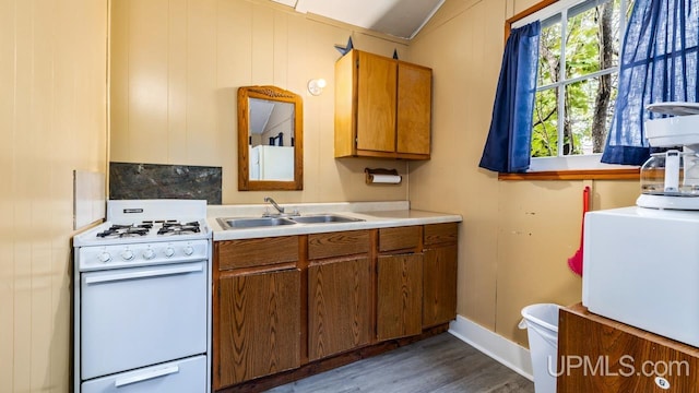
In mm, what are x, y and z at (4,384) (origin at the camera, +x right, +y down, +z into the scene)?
(-864, 472, 795)

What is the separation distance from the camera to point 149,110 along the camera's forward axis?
2072 mm

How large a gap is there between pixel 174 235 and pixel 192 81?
1195 millimetres

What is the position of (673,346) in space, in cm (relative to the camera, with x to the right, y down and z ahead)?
(87, 40, 85)

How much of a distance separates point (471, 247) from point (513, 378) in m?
0.86

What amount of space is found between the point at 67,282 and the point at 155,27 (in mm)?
1647

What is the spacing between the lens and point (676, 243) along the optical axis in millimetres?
867

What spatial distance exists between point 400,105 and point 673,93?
160cm

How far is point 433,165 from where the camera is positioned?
2.75 meters

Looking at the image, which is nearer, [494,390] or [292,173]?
[494,390]

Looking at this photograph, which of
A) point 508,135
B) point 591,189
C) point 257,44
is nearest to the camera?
point 591,189

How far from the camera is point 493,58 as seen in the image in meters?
2.19

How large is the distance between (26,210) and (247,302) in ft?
3.30

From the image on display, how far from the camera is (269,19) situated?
7.92 ft

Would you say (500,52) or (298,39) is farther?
(298,39)

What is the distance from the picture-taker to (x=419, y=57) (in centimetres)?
287

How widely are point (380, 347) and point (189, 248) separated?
1.41 m

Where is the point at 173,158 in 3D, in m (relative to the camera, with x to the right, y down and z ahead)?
(-1.20, -0.26, 2.15)

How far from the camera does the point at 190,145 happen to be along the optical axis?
2.20 m

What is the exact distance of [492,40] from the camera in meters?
2.20

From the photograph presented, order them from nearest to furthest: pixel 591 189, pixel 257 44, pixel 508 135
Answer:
pixel 591 189, pixel 508 135, pixel 257 44

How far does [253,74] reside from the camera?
2.37 meters

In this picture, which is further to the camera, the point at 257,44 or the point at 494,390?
the point at 257,44
